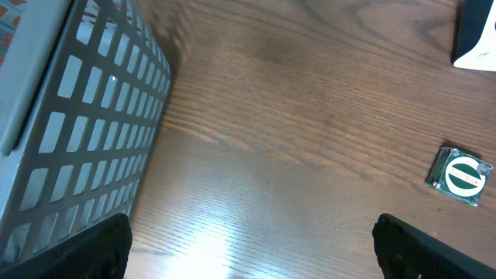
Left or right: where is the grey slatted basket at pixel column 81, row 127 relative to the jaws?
left
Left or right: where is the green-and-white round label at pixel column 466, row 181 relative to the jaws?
right
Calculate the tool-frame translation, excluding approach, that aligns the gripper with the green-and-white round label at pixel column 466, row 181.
12.0 in right, then 5.3 in down
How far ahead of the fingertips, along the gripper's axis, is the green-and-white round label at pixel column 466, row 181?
approximately 8.7 in
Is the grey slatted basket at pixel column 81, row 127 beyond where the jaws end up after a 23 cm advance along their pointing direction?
no
